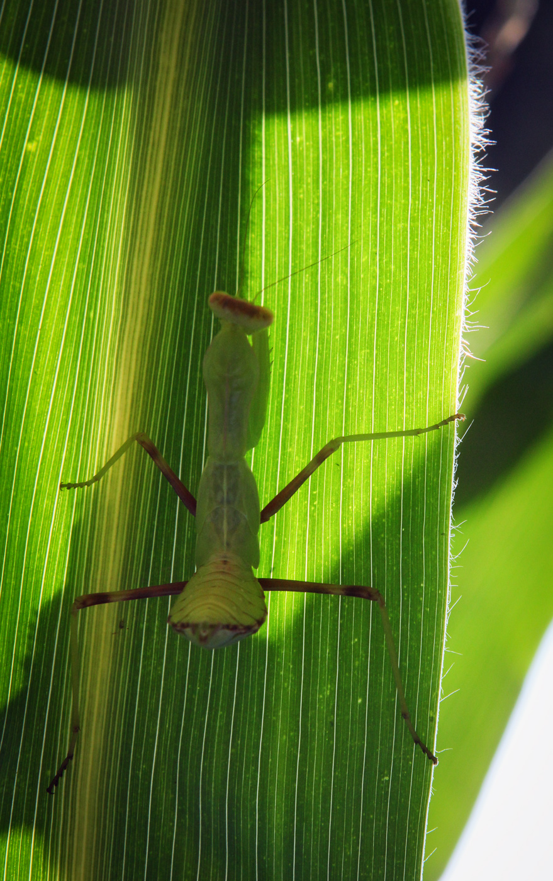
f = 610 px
Input: How far into the scene is the green praying mantis at column 233, row 506, counting from the camera?
Output: approximately 6.4 centimeters
Input: From this vantage point, how far off is pixel column 211, row 754?
Output: approximately 6.4 centimeters
Input: Would you say pixel column 44, row 118 lies more than 3 centimeters from where the camera is?
Output: yes
